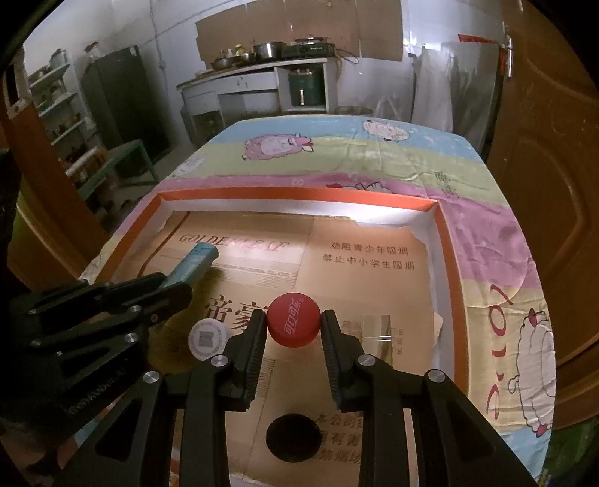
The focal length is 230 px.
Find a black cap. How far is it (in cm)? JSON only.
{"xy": [294, 436], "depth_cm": 9.7}
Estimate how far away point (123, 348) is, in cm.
6.9
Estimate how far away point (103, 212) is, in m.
1.399
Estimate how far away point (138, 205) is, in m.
0.289
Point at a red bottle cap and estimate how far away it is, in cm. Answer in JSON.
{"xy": [294, 324], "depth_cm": 11.5}
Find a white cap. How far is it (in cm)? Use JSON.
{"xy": [208, 339], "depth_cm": 13.4}
